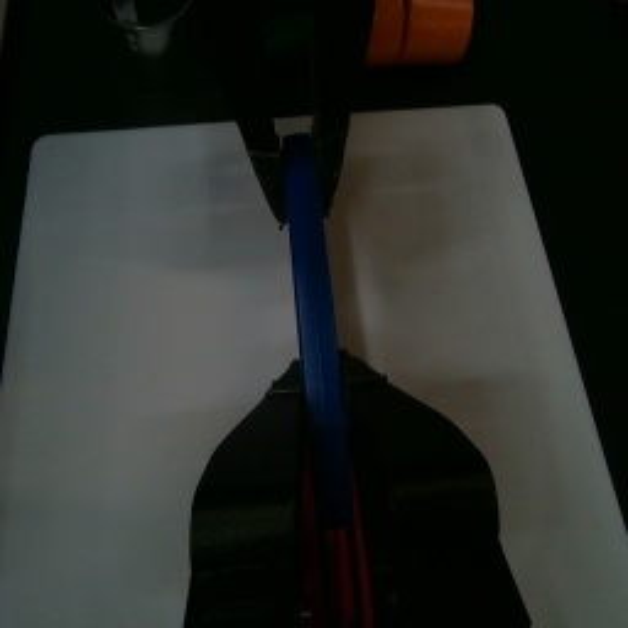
**Question:** Nearer to camera: point (x=197, y=432), or point (x=442, y=248)?
**Answer:** point (x=197, y=432)

**Question:** Can you measure the board at (x=123, y=295) to point (x=197, y=432) in cm?
**Answer:** roughly 5.8 cm

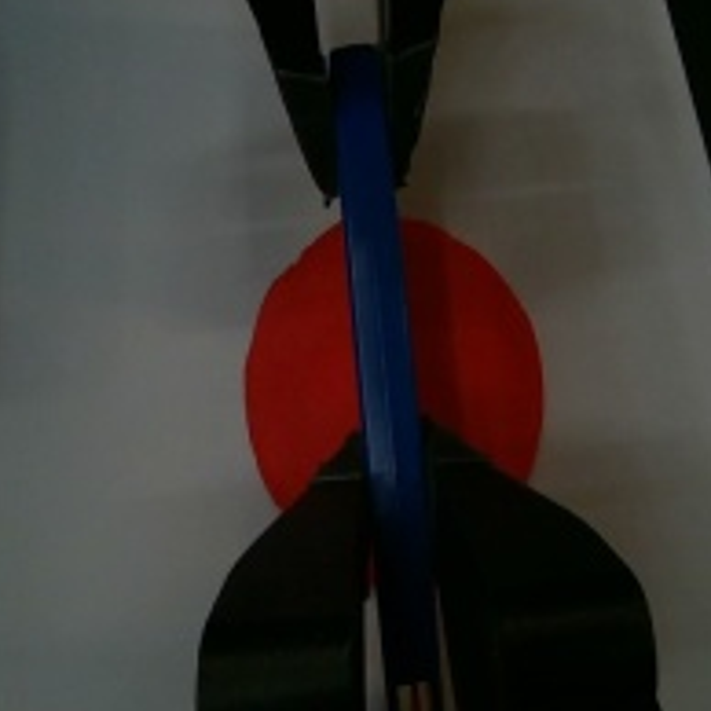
**Question:** Nearer to camera: point (x=232, y=679), or point (x=192, y=207)?
**Answer:** point (x=232, y=679)

**Question:** Can you measure point (x=64, y=207) to point (x=306, y=214) in cm?
**Answer:** roughly 8.1 cm

